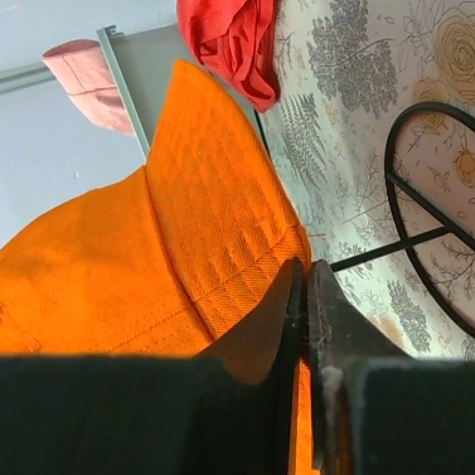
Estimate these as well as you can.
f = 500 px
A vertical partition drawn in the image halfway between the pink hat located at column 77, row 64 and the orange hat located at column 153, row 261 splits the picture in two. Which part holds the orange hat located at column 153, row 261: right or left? right
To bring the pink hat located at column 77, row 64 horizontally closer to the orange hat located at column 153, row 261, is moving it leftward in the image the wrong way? yes
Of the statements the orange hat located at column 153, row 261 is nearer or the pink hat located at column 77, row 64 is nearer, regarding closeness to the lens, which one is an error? the pink hat is nearer
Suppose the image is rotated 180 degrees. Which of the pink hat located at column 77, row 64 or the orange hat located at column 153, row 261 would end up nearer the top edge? the orange hat
